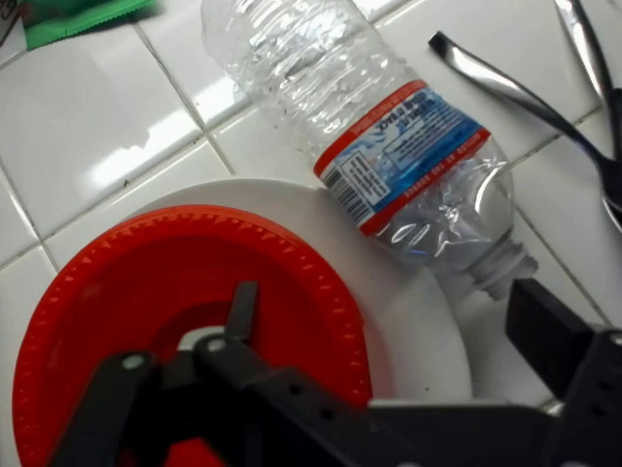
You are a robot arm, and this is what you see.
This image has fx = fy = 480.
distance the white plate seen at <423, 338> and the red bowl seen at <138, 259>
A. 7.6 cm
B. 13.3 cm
B. 13.3 cm

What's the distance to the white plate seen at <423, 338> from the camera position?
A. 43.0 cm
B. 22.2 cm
B. 22.2 cm

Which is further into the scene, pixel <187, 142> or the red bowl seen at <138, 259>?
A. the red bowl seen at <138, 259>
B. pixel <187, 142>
B. pixel <187, 142>

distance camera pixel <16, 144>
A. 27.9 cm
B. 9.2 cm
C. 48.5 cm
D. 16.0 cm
A. 27.9 cm

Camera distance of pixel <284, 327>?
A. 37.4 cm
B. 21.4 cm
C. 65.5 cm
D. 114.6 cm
B. 21.4 cm

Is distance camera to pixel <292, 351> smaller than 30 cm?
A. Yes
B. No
A. Yes

